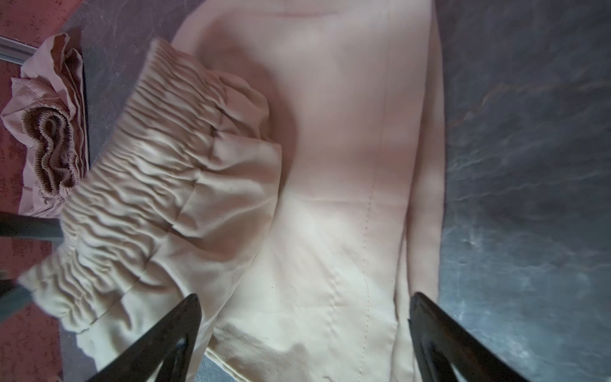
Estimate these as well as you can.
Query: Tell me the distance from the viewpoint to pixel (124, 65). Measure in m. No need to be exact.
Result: 0.31 metres.
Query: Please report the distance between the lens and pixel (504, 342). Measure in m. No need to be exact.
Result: 0.12 metres.
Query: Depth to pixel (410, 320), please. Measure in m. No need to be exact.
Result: 0.09 metres.
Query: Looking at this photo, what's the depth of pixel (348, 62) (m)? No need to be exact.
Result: 0.14 metres.
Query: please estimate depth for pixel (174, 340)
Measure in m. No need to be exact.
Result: 0.08 metres.
